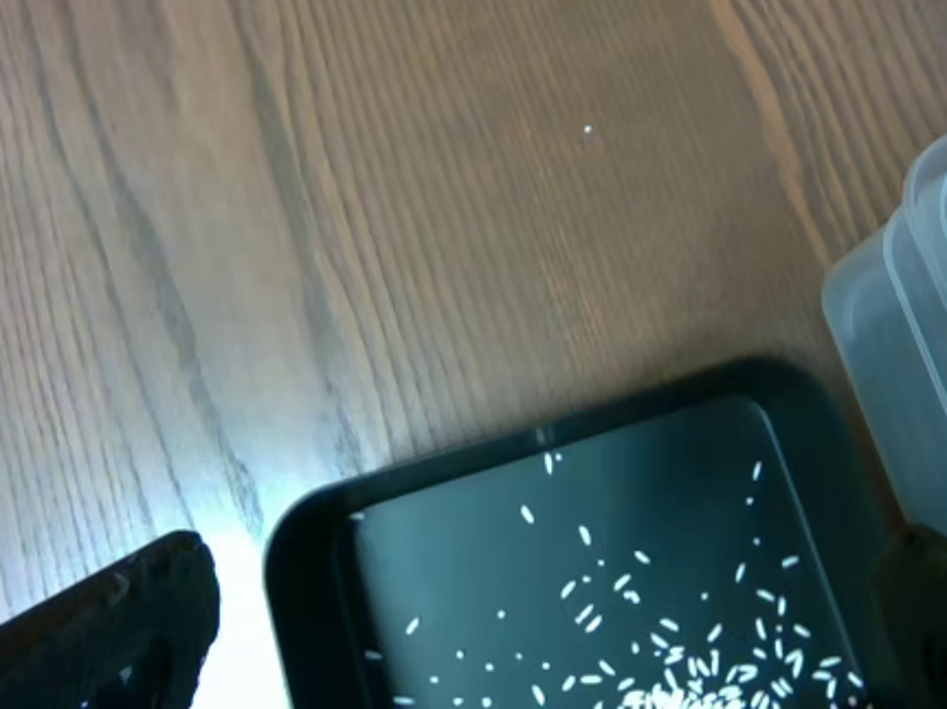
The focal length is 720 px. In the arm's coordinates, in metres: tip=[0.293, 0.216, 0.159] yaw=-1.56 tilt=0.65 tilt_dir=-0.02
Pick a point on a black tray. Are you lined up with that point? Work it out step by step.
Black tray: at (411, 545)
Spot straight below the gripper: (526, 499)
Gap right in the picture ≈ -0.041 m
Gap up in the picture ≈ -0.017 m
Picture right, in the arm's axes = (cos(yaw), sin(yaw)) = (cos(-1.56), sin(-1.56)) = (0.011, -1.000)
Picture up, in the arm's axes = (-sin(yaw), cos(yaw)) = (1.000, 0.011)
Move = gap right × picture right + gap up × picture up = -0.041 × (0.011, -1.000) + (-0.017) × (1.000, 0.011) = (-0.017, 0.041) m
New position = tip + move = (0.293, 0.216) + (-0.017, 0.041) = (0.276, 0.257) m
Distance to move = √((-0.017)² + 0.041²) = 0.044 m
Lined up (within 0.02 m)? 0.044 ≥ 0.02, so no
